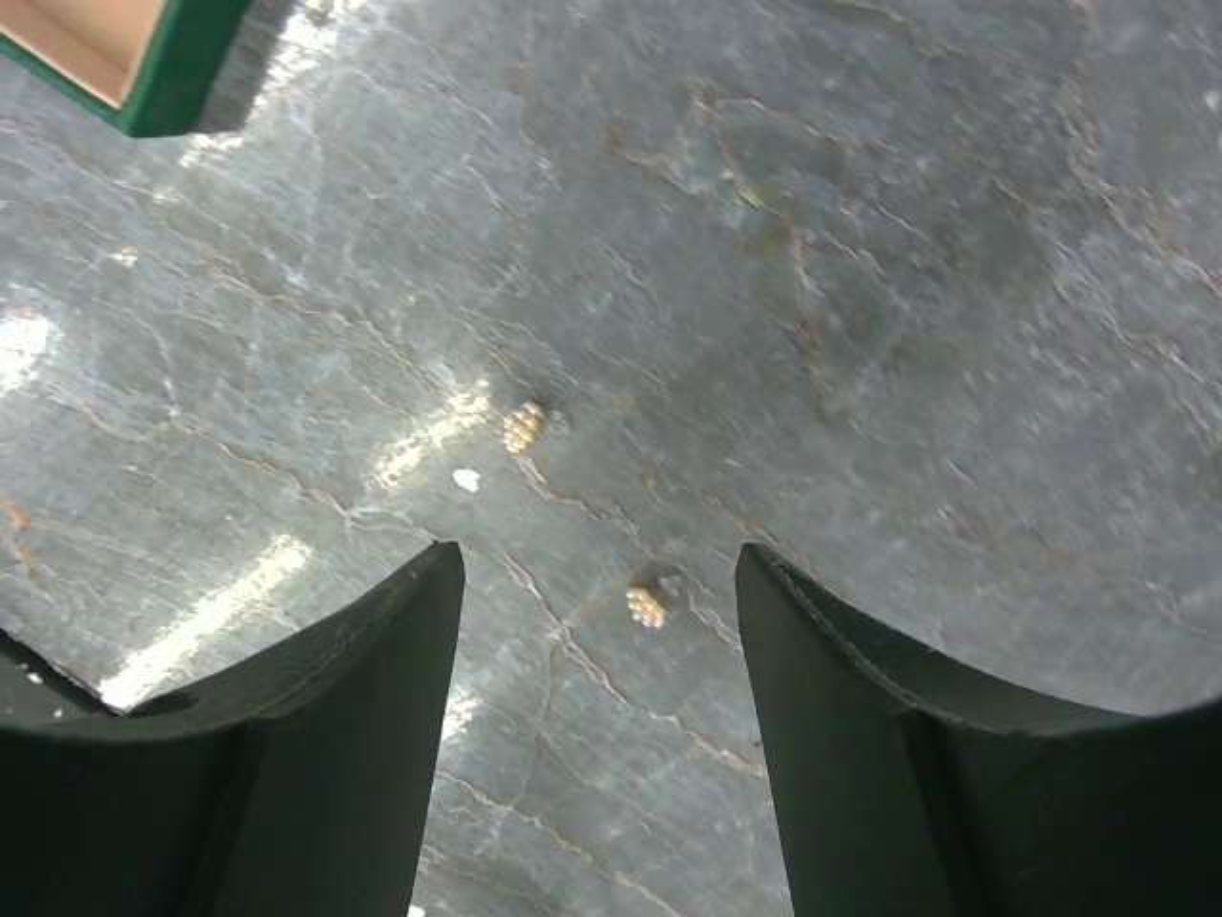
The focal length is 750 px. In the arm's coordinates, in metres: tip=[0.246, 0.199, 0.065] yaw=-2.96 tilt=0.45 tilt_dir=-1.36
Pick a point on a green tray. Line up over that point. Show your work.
Green tray: at (193, 33)
Spot straight below the gripper: (601, 454)
Gap right in the picture: about -0.079 m
Gap up in the picture: about 0.097 m
Picture right, in the arm's axes = (cos(yaw), sin(yaw)) = (cos(-2.96), sin(-2.96)) = (-0.984, -0.181)
Picture up, in the arm's axes = (-sin(yaw), cos(yaw)) = (0.181, -0.984)
Move = gap right * picture right + gap up * picture up = -0.079 * (-0.984, -0.181) + 0.097 * (0.181, -0.984) = (0.095, -0.081) m
Target = tip + move = (0.246, 0.199) + (0.095, -0.081) = (0.341, 0.118) m
Length of the move = sqrt(0.095^2 + (-0.081)^2) = 0.125 m
Already lined up (within 0.02 m)? 0.125 >= 0.02, so no
